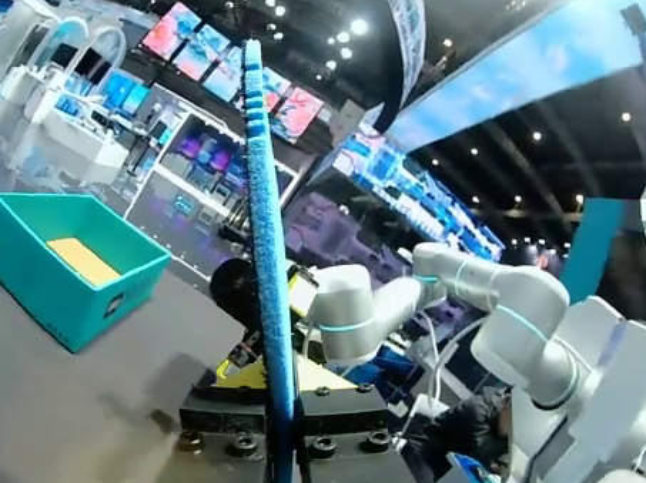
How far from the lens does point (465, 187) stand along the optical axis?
642.2 centimetres

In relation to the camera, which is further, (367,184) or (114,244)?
(367,184)

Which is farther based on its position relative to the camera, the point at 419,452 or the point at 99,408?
the point at 419,452

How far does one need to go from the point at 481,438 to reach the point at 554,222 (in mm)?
6542

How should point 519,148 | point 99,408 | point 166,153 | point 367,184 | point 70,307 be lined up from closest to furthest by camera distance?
point 99,408 < point 70,307 < point 367,184 < point 519,148 < point 166,153

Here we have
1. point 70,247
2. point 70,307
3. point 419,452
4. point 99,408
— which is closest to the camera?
point 99,408

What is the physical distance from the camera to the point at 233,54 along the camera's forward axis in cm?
570.0

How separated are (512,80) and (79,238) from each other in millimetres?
4596

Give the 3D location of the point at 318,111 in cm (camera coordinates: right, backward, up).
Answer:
(-5.9, -639.1, 293.0)

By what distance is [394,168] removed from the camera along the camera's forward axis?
2.58 metres

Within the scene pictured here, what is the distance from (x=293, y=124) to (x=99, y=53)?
448.1 centimetres

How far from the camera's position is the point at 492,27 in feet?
9.62

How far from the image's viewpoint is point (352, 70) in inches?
218.76

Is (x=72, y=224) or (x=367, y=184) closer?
(x=72, y=224)

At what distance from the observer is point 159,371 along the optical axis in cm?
47.7

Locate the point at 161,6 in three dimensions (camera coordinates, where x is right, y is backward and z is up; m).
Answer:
(-3.667, -4.774, 5.702)

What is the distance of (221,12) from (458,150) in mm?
6232

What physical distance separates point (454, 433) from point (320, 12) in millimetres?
6156

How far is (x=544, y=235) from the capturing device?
6013mm

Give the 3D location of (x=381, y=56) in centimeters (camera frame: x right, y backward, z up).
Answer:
(114.6, -477.6, 342.6)

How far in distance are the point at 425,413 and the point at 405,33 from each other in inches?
190.92

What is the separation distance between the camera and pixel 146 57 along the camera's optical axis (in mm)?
5066

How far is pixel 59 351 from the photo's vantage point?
0.32 metres
